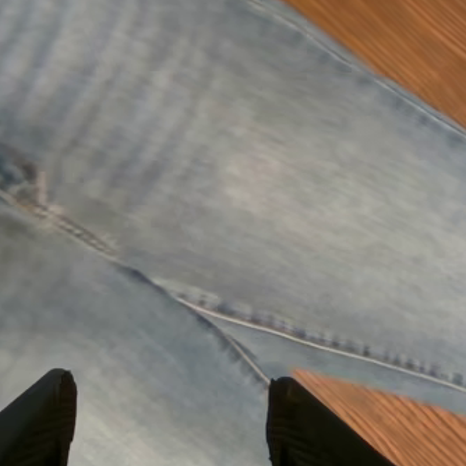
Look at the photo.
### how much do we shift the wrist sideways to center the fingers on the jeans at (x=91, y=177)
Answer in cm.
left: 5.7

### How deep is the jeans relative to the fingertips, in the gripper's pointing direction in cm? Leave out the unit.
22.7

